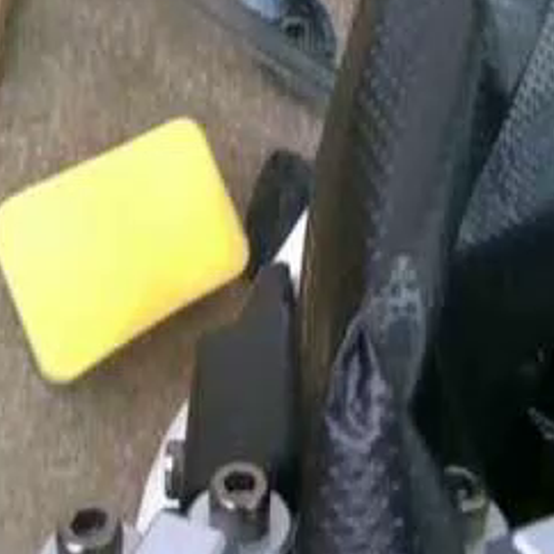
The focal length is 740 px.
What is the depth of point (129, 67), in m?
0.395
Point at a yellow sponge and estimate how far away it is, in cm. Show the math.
Location: (117, 246)
Opposite edges: (11, 301), (229, 199)
Size in pixels = √((229 − 11)² + (301 − 199)²) = 241 px
Real size ≈ 11.5 cm
Distance = focal length × real size ÷ size in pixels = 740 × 11.5 ÷ 241 = 35.3 cm
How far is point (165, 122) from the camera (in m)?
0.398
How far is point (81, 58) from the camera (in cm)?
38.4
